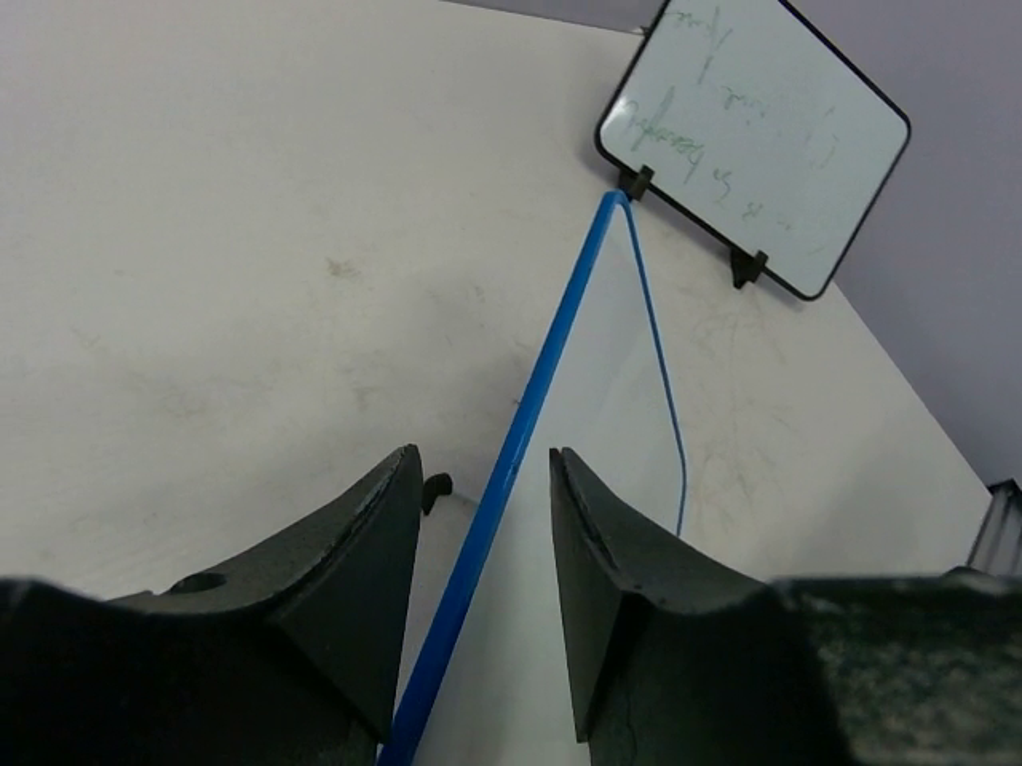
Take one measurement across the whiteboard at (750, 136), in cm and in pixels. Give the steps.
Real size ≈ 20.4 cm
Opposite edges: (695, 215), (821, 39)
Size in the image = √((821 − 695)² + (215 − 39)²) = 216 px
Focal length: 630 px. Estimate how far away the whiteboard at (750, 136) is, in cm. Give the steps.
Distance = focal length × real size / size in the image = 630 × 20.4 / 216 = 59.5 cm
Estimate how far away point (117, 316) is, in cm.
28.1
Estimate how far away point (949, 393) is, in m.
0.749
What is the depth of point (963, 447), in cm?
75.7
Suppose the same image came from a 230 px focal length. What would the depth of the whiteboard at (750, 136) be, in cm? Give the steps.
Distance = focal length × real size / size in the image = 230 × 20.4 / 216 = 21.7 cm
